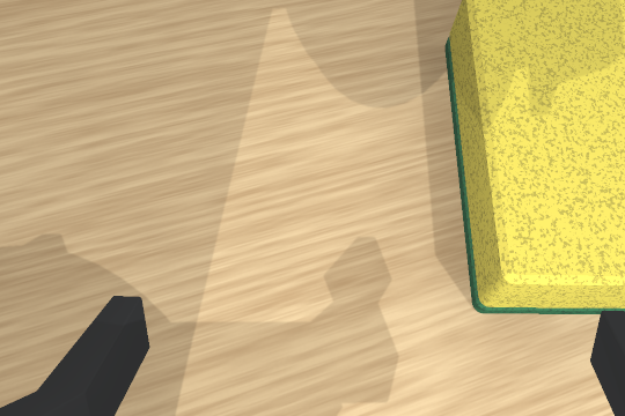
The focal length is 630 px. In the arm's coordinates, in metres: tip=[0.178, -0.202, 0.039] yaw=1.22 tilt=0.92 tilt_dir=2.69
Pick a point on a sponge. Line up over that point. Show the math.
Sponge: pixel (578, 162)
Going straight down, the gripper lands at: (334, 394)
Gap right in the image ≈ 0.067 m
Gap up in the image ≈ 0.066 m
Image right, in the arm's axes = (cos(yaw), sin(yaw)) = (cos(1.22), sin(1.22)) = (0.344, 0.939)
Image up, in the arm's axes = (-sin(yaw), cos(yaw)) = (-0.939, 0.344)
Move = gap right × image right + gap up × image up = 0.067 × (0.344, 0.939) + 0.066 × (-0.939, 0.344) = (-0.039, 0.086) m
Goal = tip + move = (0.178, -0.202) + (-0.039, 0.086) = (0.139, -0.116) m
Distance to move = √((-0.039)² + 0.086²) = 0.094 m
Lined up before the move (within 0.02 m)? 0.094 ≥ 0.02, so no
